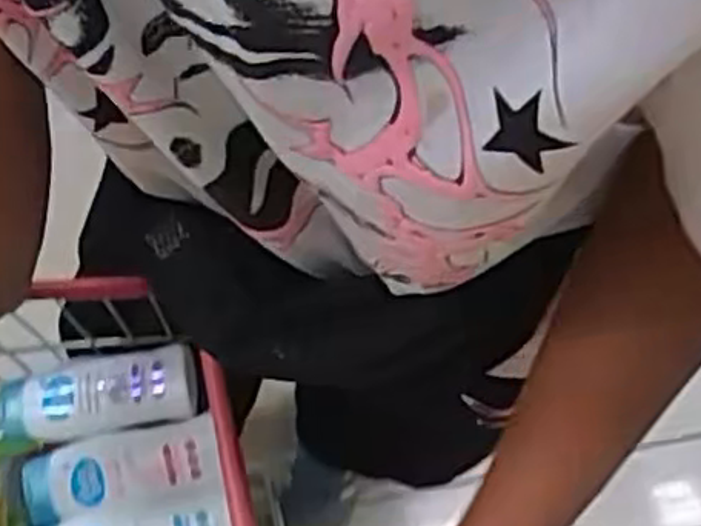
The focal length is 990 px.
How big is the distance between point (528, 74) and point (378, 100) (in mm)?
59

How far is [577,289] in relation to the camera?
1.530ft

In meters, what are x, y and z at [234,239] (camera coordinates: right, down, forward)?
(-0.061, -0.012, 0.517)

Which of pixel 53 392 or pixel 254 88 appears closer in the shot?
pixel 254 88

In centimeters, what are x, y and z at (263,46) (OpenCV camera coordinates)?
(-2.5, -6.3, 28.8)

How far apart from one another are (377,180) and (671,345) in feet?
0.608

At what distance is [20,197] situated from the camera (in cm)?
53.9

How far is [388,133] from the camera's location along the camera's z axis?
1.006ft

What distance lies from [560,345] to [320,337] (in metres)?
0.115

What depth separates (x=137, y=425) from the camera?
2.615 feet

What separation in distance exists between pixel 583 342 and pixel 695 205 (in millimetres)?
113

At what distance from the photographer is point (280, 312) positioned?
1.664 feet

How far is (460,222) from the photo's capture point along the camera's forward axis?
1.030 ft

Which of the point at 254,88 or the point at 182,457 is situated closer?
the point at 254,88

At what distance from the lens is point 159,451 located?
0.790 m

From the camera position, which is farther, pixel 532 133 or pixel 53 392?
pixel 53 392

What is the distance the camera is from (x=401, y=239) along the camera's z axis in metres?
0.346

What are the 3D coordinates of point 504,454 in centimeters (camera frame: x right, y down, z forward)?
(7.3, 9.2, 48.9)

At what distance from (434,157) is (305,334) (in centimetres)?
22.1

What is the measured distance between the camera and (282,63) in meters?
0.294

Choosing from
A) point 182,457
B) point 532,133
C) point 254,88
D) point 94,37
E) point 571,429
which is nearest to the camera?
point 532,133

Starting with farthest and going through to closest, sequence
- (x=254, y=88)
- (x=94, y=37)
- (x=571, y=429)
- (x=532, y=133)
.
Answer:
(x=571, y=429), (x=94, y=37), (x=254, y=88), (x=532, y=133)

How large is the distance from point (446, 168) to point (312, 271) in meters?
0.221
